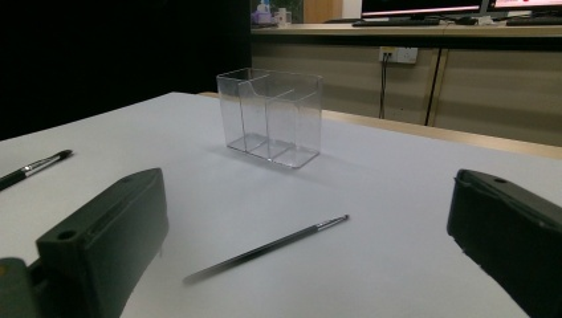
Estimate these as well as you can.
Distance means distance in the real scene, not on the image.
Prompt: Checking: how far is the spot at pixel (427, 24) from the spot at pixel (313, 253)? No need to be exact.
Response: 5 ft

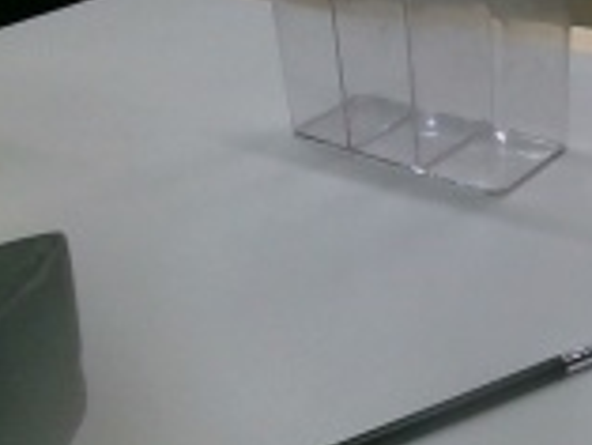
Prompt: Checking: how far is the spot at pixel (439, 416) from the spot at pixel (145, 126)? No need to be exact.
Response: 1 ft

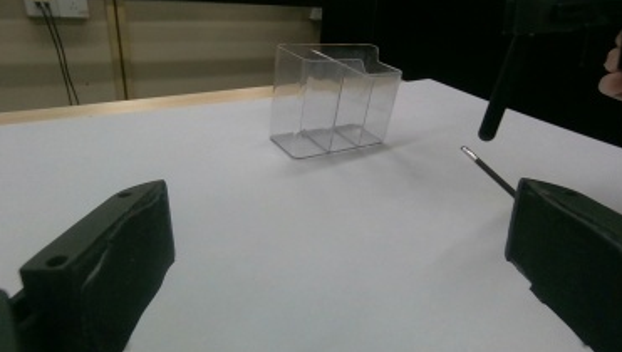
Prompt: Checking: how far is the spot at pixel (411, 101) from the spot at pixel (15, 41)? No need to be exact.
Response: 4 ft

